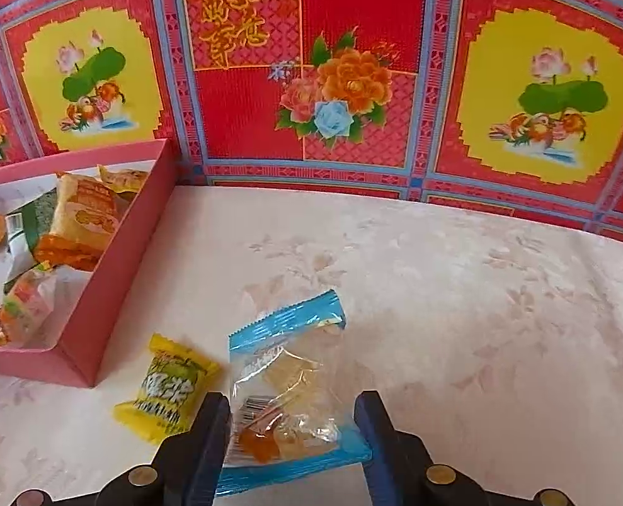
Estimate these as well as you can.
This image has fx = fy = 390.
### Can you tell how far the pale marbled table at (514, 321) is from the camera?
169 millimeters

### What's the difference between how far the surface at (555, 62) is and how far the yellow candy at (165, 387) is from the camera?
41 millimeters

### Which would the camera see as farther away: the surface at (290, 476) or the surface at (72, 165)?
the surface at (72, 165)

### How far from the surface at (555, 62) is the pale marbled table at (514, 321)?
147 millimeters

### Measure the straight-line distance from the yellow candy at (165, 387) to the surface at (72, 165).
215 millimeters

